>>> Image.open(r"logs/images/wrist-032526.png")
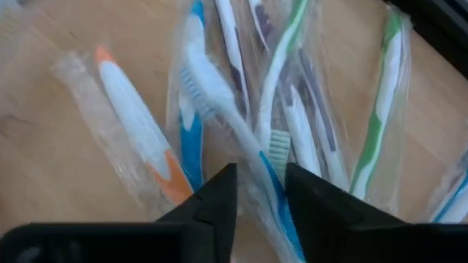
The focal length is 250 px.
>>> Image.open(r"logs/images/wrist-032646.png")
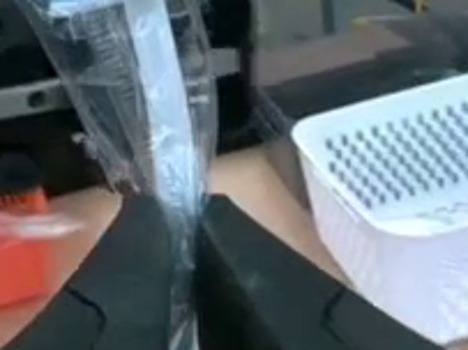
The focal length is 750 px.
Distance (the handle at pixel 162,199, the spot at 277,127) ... 46.5 cm.
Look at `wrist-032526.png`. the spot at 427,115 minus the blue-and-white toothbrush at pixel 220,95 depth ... 3.2 cm.
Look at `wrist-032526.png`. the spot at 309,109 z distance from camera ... 12.5 cm.
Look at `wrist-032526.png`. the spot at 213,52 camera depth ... 12.5 cm.
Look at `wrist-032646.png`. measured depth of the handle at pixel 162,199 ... 10.3 cm.
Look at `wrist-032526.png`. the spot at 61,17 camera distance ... 12.0 cm.
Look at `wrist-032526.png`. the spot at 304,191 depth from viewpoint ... 8.1 cm.
